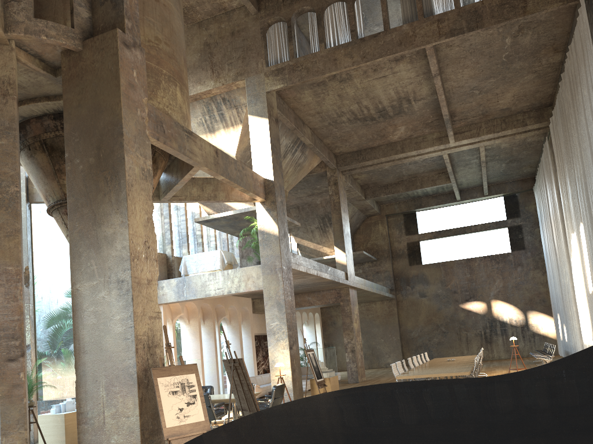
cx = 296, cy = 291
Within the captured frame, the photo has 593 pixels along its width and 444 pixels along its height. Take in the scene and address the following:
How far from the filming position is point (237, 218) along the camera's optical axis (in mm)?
17352

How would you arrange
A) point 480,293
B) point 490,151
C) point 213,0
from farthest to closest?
point 480,293 > point 490,151 > point 213,0

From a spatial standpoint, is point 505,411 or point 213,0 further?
point 213,0

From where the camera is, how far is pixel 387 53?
13013 millimetres

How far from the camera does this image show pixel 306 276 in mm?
16209

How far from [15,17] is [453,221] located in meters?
53.8

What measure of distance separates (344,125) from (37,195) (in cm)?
1059

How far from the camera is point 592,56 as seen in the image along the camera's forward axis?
437 inches

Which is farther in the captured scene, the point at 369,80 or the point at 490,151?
the point at 490,151

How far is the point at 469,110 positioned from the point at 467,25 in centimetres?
595

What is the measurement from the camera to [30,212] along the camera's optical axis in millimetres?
12485

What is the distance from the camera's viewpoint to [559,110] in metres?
15.7

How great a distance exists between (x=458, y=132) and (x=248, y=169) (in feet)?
33.1

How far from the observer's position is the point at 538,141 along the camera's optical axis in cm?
2169

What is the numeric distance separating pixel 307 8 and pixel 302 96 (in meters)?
2.49

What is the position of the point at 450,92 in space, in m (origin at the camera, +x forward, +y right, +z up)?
(16.48, 4.98, 6.44)

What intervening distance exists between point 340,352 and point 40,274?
35.2 metres

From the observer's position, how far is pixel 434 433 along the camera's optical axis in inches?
35.3

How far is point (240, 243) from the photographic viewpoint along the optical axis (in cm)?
2200

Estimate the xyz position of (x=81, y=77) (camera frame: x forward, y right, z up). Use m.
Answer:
(7.59, -3.21, 3.19)

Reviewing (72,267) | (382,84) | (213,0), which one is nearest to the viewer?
(72,267)

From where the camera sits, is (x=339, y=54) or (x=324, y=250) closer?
(x=339, y=54)

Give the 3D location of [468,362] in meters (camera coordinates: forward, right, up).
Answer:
(14.51, 4.90, -2.04)
